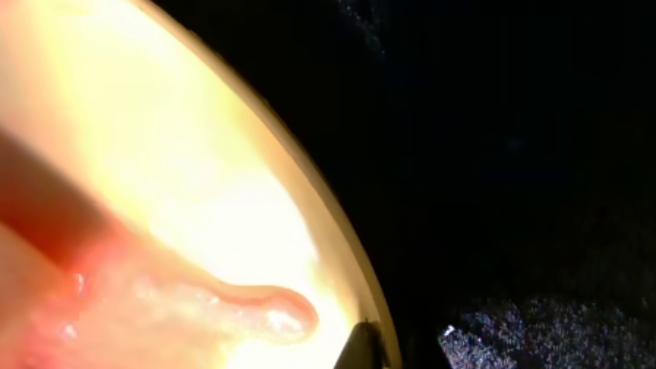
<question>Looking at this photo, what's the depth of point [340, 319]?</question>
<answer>Looks like 0.092 m.</answer>
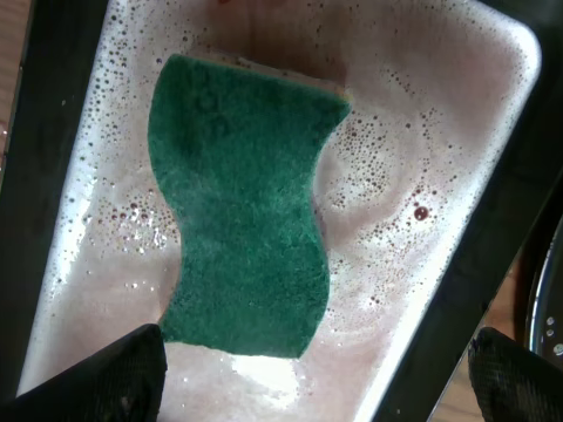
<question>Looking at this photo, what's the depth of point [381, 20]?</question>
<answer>Looks like 0.157 m.</answer>
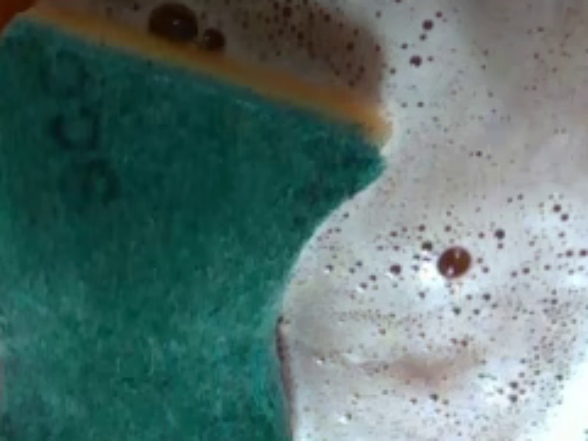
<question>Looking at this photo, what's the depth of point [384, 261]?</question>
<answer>Looks like 0.172 m.</answer>
